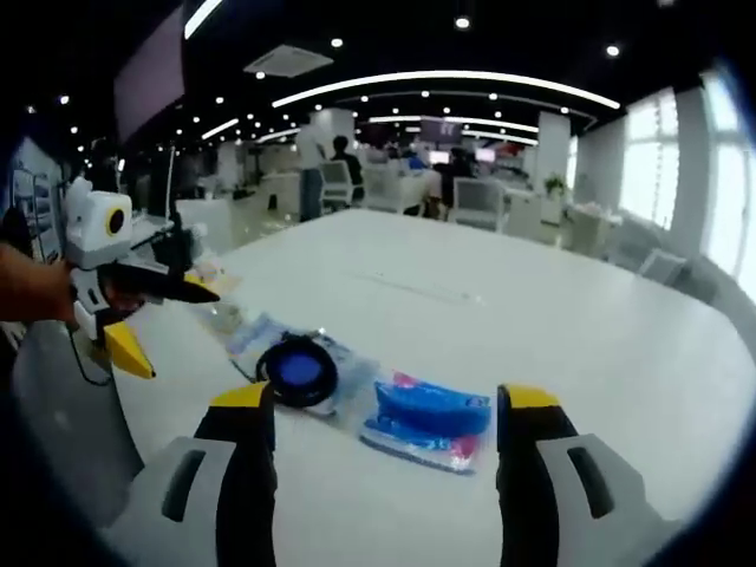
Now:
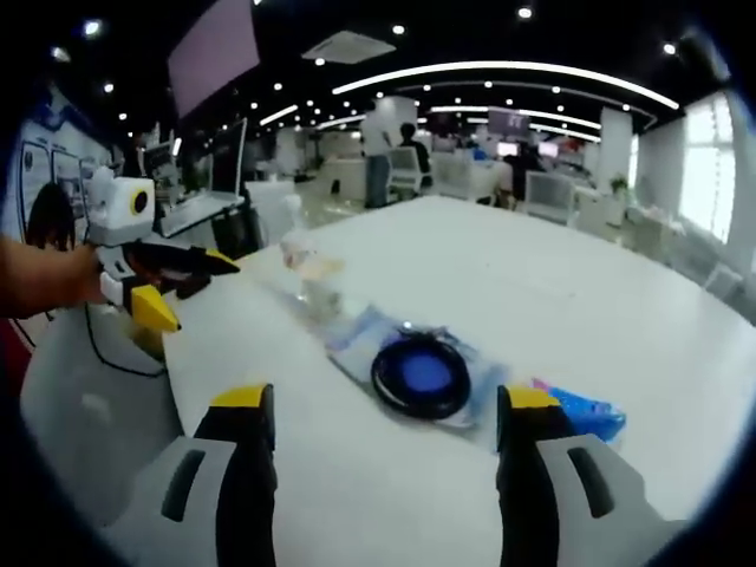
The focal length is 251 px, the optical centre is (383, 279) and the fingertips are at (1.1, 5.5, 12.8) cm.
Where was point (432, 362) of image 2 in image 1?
[307, 360]
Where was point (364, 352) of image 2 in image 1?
[255, 354]
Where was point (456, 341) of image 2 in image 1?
[332, 343]
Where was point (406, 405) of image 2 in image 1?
[281, 395]
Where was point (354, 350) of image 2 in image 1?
[249, 353]
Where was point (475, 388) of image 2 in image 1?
[342, 381]
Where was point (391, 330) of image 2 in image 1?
[277, 334]
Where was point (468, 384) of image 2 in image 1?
[335, 378]
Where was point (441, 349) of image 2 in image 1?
[315, 349]
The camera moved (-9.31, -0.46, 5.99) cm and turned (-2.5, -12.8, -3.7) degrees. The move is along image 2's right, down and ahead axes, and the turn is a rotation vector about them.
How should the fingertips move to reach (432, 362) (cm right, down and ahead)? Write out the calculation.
In image 1: (307, 360)
Lens distortion: too large to triangulate
Depth: about 28.0 cm
Right of the camera: about 5.9 cm
Down from the camera: about 9.8 cm
From the fingertips = (right, down, depth) - fingertips = (5.9, 9.8, 28.0) - (1.1, 5.5, 12.8) = (4.8, 4.3, 15.2) cm
Would the fingertips close on that exact spot? no
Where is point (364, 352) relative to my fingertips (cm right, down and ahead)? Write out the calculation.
In image 1: (255, 354)
Lens distortion: too large to triangulate
Depth: about 30.5 cm
Right of the camera: about -2.3 cm
Down from the camera: about 9.2 cm
From the fingertips = (right, down, depth) - fingertips = (-2.3, 9.2, 30.5) - (1.1, 5.5, 12.8) = (-3.4, 3.7, 17.7) cm
Would the fingertips close on that exact spot? no
